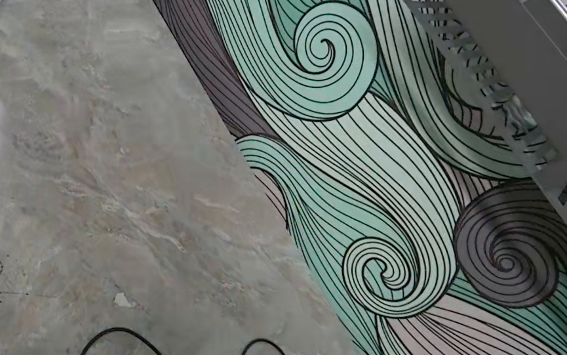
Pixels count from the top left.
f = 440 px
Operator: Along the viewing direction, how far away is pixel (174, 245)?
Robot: 54.7 centimeters
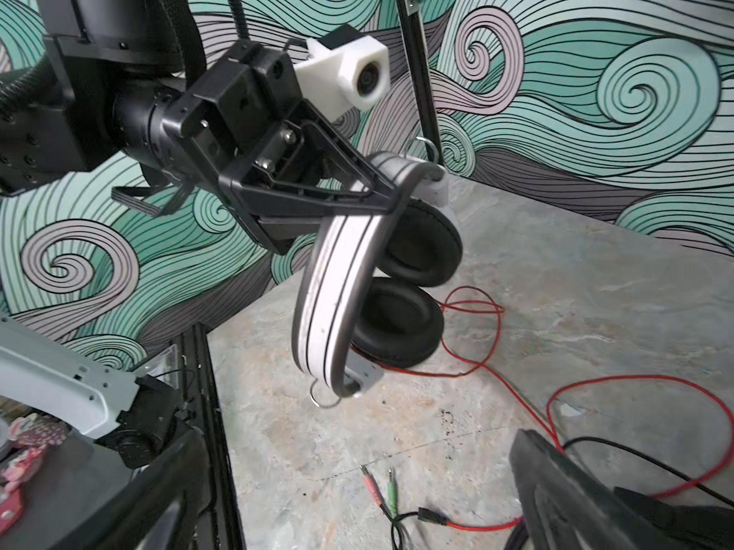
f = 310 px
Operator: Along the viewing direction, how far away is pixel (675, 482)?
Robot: 30.3 centimeters
